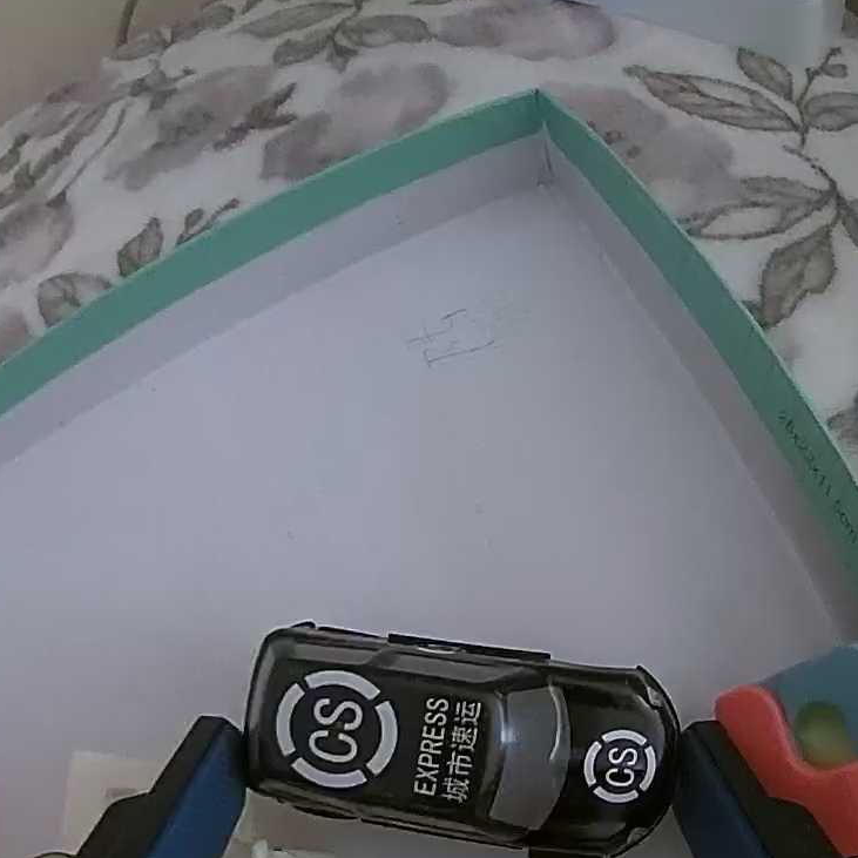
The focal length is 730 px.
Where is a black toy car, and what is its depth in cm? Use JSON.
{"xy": [460, 756], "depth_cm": 10.1}
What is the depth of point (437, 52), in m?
0.218
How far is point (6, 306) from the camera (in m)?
0.226
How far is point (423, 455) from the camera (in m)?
0.159
